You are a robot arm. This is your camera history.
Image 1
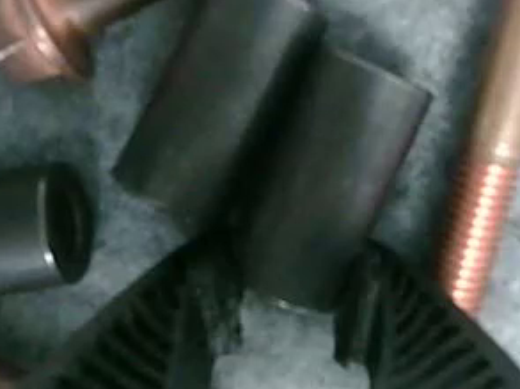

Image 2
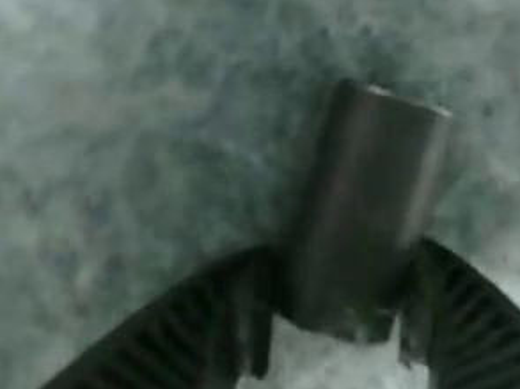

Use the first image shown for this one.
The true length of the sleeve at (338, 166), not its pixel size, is 0.04 metres.
